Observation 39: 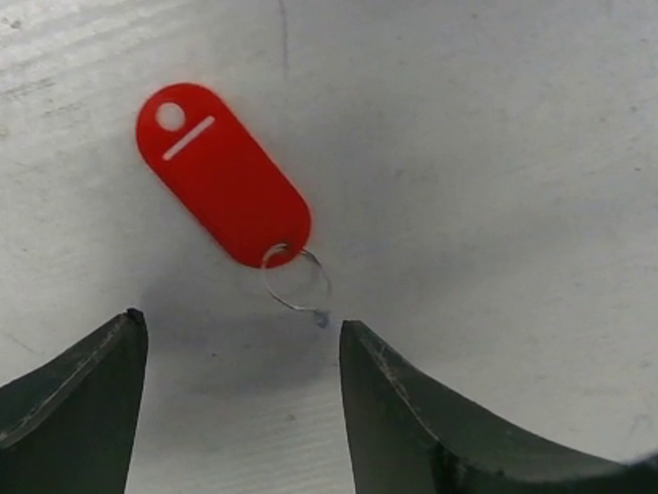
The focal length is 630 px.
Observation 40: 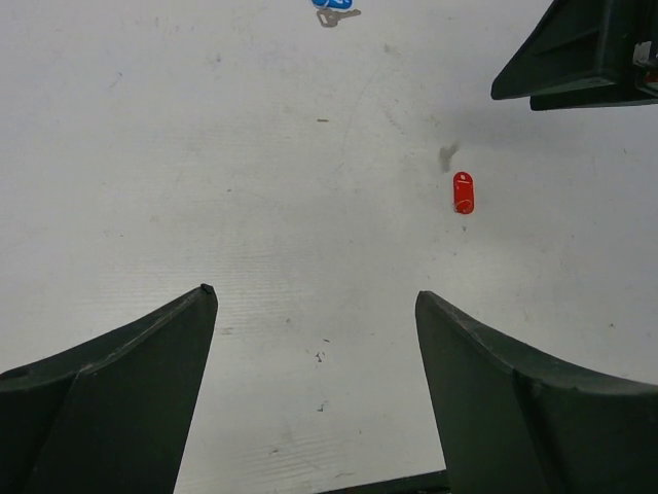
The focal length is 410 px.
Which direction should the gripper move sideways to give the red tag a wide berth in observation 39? right
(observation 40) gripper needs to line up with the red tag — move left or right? right
